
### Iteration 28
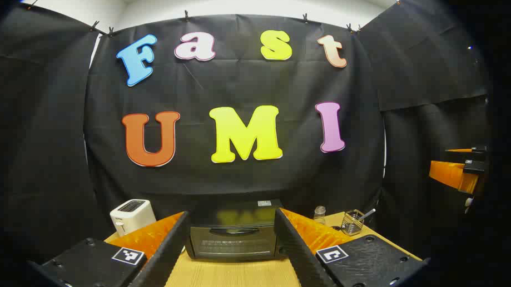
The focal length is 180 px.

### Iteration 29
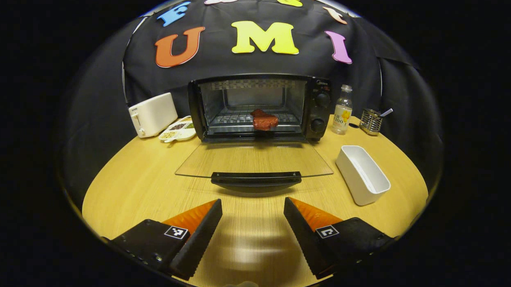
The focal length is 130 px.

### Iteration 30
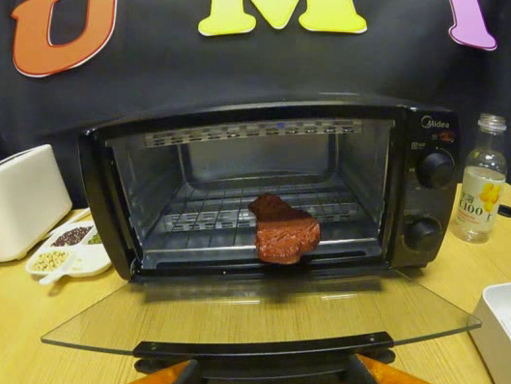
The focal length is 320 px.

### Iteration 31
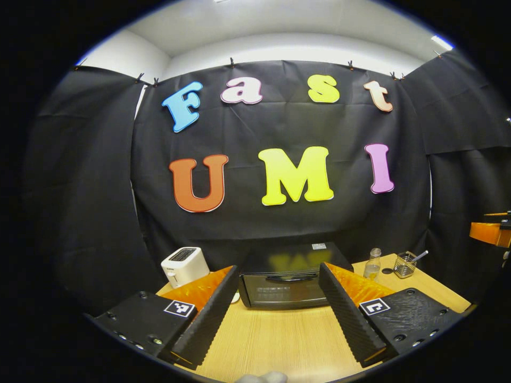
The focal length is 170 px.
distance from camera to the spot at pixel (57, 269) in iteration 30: 328 mm
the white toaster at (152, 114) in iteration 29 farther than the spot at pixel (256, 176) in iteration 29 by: 186 mm
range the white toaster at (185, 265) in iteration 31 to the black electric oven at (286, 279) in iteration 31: 385 mm
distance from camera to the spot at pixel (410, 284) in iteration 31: 315 mm
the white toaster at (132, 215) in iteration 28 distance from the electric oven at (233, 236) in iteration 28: 385 mm
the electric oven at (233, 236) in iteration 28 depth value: 428 mm
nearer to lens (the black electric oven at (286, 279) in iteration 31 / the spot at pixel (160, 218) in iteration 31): the black electric oven at (286, 279) in iteration 31
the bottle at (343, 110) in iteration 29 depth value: 321 mm
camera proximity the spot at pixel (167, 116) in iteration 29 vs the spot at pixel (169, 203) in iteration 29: the spot at pixel (169, 203) in iteration 29
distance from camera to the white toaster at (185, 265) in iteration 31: 535 mm
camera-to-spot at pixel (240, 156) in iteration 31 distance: 747 mm
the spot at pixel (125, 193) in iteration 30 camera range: 274 mm
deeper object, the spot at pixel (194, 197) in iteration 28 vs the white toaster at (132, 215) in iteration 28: the spot at pixel (194, 197) in iteration 28
